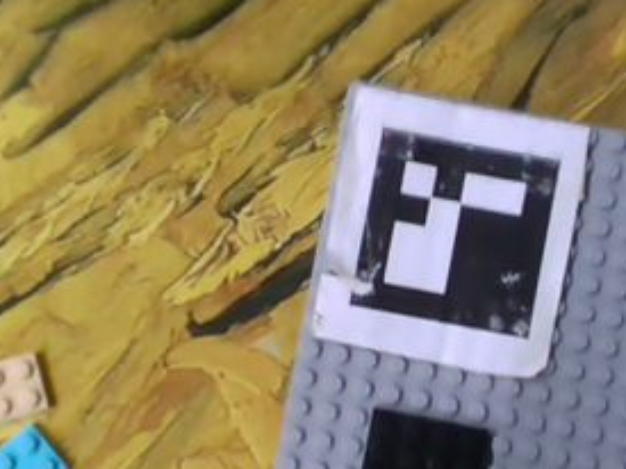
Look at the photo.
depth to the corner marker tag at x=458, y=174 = 281 mm.
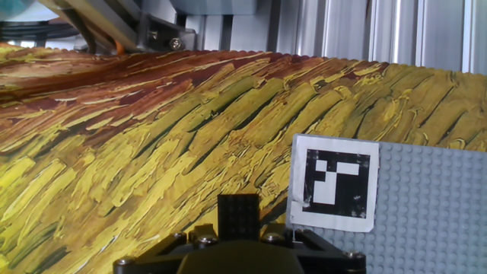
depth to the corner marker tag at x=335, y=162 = 274 mm.
